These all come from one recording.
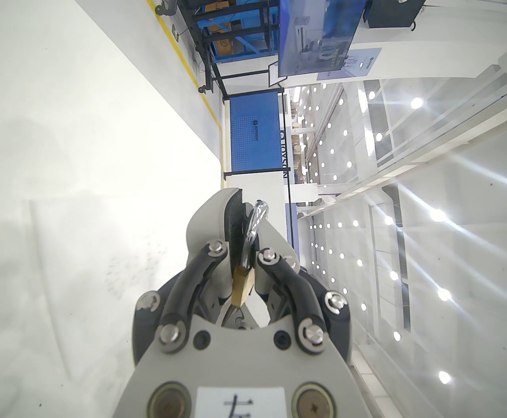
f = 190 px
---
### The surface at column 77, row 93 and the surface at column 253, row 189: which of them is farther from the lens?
the surface at column 253, row 189

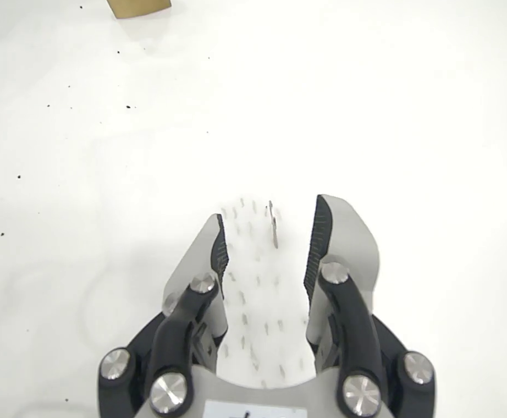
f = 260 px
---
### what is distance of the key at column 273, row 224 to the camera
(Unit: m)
approx. 0.18 metres

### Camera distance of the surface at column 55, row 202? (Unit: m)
approx. 0.18 metres

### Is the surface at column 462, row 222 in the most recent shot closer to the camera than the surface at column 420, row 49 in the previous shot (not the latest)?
yep

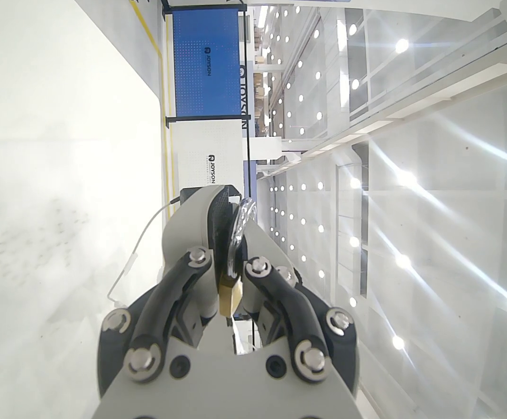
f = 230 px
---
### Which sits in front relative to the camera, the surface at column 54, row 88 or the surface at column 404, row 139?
the surface at column 54, row 88

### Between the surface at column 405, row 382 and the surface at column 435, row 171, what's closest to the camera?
the surface at column 435, row 171

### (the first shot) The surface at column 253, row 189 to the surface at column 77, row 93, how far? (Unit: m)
approx. 3.15 metres

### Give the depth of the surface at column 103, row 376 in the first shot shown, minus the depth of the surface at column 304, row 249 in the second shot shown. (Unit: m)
0.04 metres

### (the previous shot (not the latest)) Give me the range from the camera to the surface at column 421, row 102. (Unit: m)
approx. 0.21 metres

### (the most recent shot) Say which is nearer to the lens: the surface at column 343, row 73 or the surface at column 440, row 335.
the surface at column 440, row 335

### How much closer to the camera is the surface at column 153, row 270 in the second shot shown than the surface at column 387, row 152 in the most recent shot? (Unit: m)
4.75 metres

